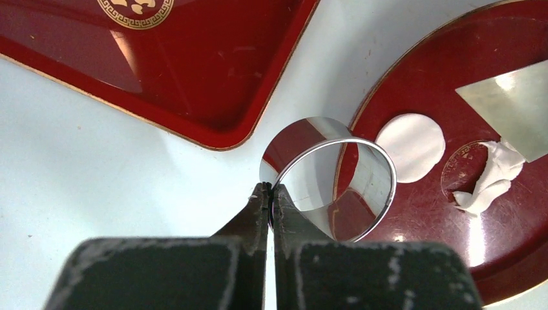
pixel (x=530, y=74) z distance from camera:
24.2 centimetres
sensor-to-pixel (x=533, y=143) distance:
26.2 centimetres
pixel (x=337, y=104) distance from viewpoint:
24.2 centimetres
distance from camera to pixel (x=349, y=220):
16.7 centimetres
